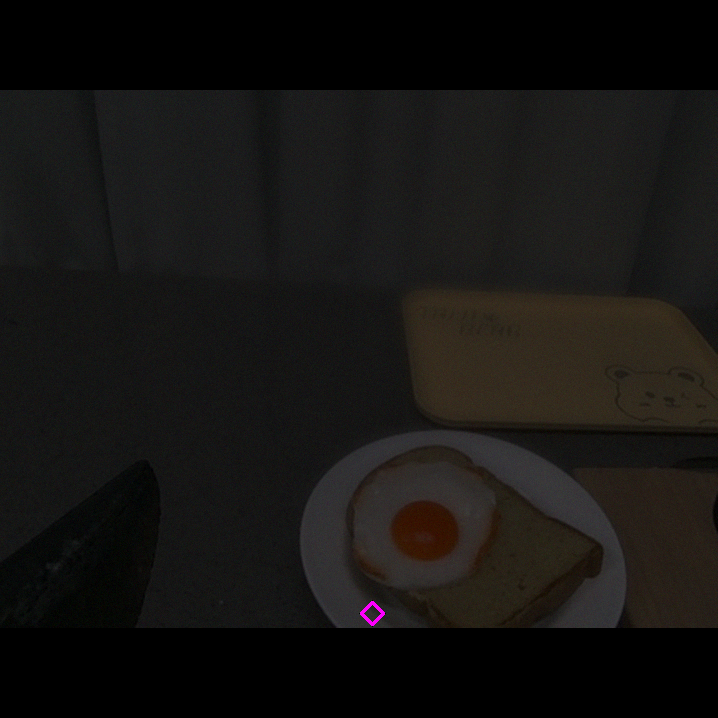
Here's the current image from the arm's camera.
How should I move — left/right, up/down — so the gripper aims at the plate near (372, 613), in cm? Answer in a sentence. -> Before approaching the plate near (372, 613), the arm must first move 0.9 centimetres left and 24.1 centimetres down.
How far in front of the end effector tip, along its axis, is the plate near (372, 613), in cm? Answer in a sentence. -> The plate near (372, 613) lies ahead of the gripper tips, along the gripper axis, by 17.4 centimetres.
